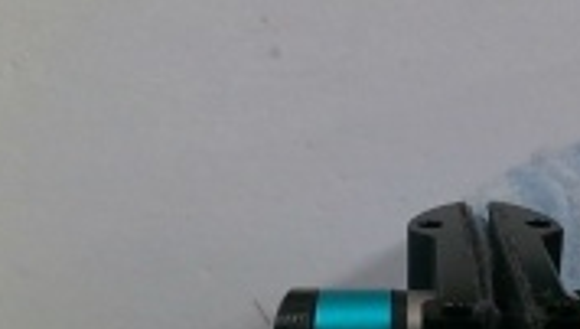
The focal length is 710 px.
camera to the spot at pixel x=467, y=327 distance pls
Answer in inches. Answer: 2.9in.
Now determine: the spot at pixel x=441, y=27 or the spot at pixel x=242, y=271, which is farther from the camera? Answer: The spot at pixel x=441, y=27.
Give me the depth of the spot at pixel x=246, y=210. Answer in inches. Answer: 5.6in.
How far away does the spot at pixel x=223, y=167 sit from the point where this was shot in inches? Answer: 5.9in.
